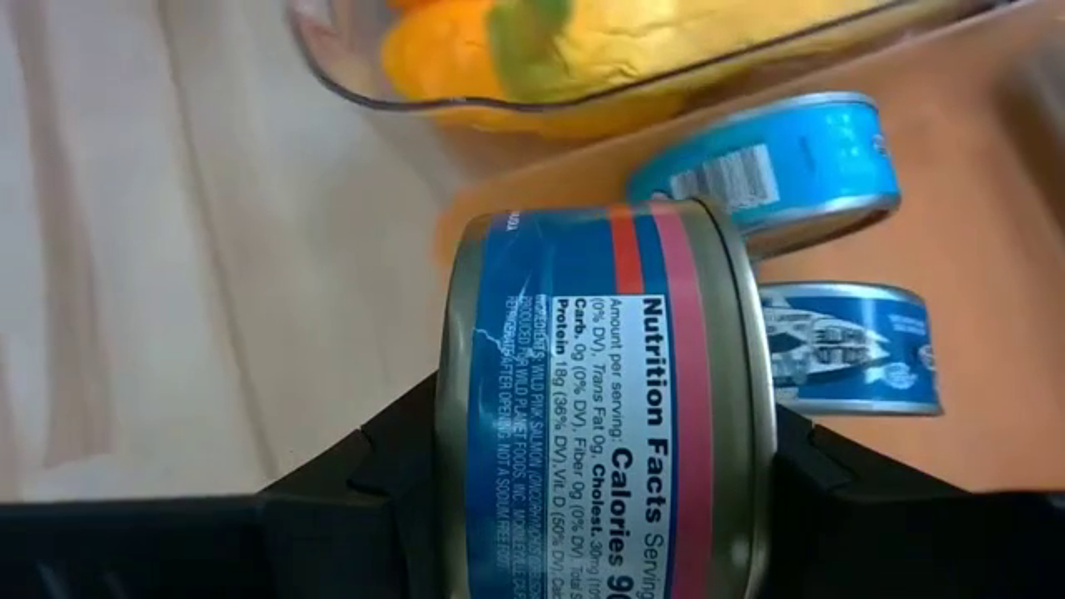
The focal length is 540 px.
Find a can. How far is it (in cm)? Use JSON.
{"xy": [852, 358], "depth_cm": 13.8}
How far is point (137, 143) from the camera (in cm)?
25.1
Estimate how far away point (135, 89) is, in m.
0.26
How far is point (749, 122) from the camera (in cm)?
15.2
